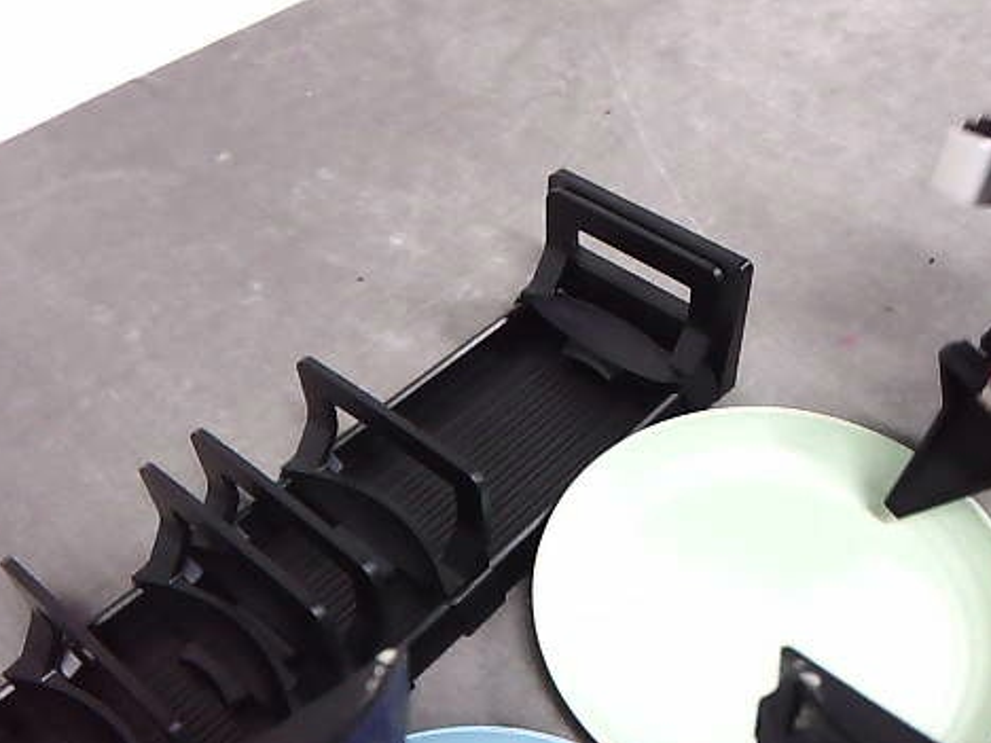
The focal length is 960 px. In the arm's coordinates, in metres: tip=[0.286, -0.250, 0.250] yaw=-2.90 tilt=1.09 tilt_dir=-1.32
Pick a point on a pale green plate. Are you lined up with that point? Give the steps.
Pale green plate: at (748, 593)
Spot straight below the gripper: below the picture
Offset right in the picture ≈ 0.060 m
Offset up in the picture ≈ 0.177 m
Picture right, in the arm's axes = (cos(yaw), sin(yaw)) = (cos(-2.90), sin(-2.90)) = (-0.971, -0.239)
Picture up, in the arm's axes = (-sin(yaw), cos(yaw)) = (0.239, -0.971)
Move = offset right × picture right + offset up × picture up = 0.060 × (-0.971, -0.239) + 0.177 × (0.239, -0.971) = (-0.016, -0.186) m
New position = tip + move = (0.286, -0.250) + (-0.016, -0.186) = (0.270, -0.436) m
Length of the move = √((-0.016)² + (-0.186)²) = 0.187 m
Lined up (within 0.02 m)? 0.187 ≥ 0.02, so no
